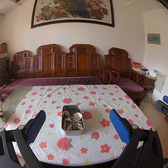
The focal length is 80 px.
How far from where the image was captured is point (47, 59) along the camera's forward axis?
4.661ft

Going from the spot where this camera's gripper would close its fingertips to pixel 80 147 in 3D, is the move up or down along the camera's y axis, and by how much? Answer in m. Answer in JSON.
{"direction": "down", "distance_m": 0.271}

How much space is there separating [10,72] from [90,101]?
1989 mm

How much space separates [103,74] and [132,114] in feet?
2.906

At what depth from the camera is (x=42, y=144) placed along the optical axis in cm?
27.8

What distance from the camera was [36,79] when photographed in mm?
1376

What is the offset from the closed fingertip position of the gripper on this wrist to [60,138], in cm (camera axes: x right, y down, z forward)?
(-11.0, 24.8, 21.1)

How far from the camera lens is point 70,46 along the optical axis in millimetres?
1448

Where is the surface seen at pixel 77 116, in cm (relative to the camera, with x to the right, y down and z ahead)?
(-3.9, 20.6, 47.5)

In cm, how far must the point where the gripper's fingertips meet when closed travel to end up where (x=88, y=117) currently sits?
41.5

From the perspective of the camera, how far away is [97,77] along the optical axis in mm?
1528

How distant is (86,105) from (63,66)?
1088 mm

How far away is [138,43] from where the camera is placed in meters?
1.514

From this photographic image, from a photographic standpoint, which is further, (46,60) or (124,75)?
(124,75)

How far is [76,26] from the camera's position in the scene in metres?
1.295

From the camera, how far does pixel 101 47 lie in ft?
4.968

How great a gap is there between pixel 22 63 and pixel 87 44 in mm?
1496

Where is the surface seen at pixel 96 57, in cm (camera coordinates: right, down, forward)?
(25.5, -52.6, 152.9)

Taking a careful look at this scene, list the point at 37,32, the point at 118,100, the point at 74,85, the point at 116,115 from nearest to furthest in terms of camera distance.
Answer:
the point at 116,115 → the point at 118,100 → the point at 74,85 → the point at 37,32

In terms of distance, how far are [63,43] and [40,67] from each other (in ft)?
2.241

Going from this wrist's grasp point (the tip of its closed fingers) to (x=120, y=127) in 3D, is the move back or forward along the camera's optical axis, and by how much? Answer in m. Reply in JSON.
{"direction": "back", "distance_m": 0.050}

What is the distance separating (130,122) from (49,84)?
3.853 feet

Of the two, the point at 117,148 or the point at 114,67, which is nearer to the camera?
the point at 117,148

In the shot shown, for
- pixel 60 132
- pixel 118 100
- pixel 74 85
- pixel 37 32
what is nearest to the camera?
pixel 60 132

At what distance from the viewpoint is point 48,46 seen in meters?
1.357

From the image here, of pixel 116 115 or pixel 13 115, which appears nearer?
pixel 116 115

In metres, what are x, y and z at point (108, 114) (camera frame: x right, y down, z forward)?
(0.180, 0.220, 0.522)
